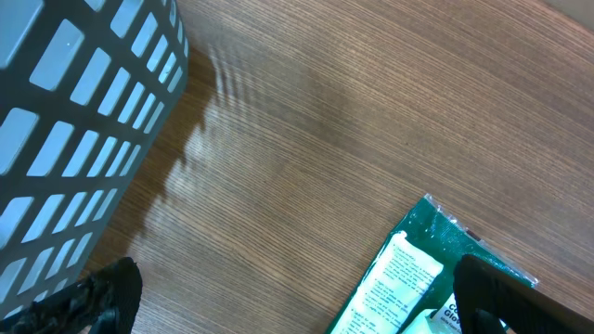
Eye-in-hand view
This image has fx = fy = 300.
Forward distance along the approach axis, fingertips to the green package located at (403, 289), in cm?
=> Around 12.2 centimeters to go.
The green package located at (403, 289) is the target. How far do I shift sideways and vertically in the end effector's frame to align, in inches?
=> You'd move 3.7 inches right and 5.6 inches down.
